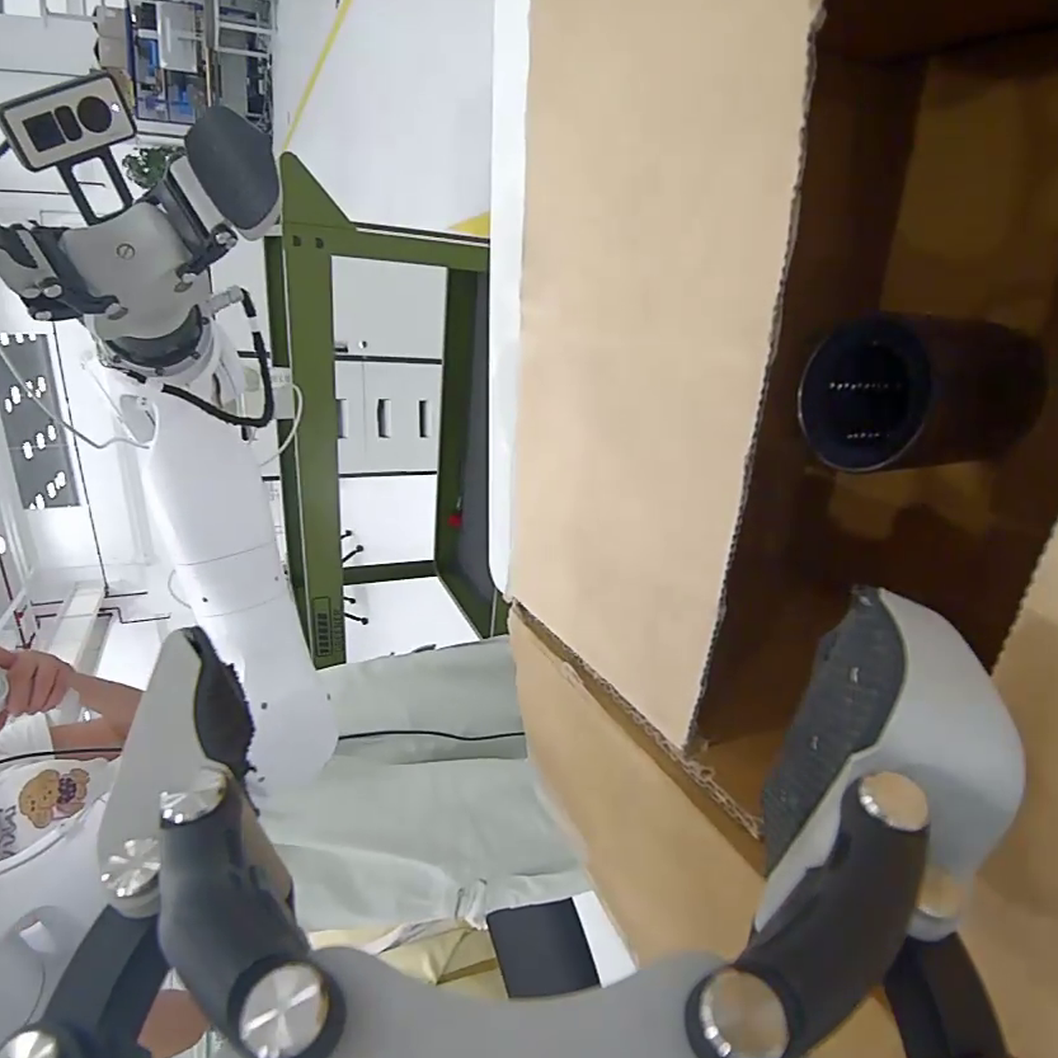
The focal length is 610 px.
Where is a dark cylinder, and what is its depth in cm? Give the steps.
Position in the image: (894, 391)
Opposite edges: (799, 393), (1043, 393)
Size in the image = 1043 - 799 = 244 px
True size: about 8.5 cm
Depth = focal length * true size / size in the image = 610 * 8.5 / 244 = 21.2 cm
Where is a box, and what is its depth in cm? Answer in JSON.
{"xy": [1019, 135], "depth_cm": 19.0}
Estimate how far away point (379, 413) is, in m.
1.84
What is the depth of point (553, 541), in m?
0.23
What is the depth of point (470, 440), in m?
1.18
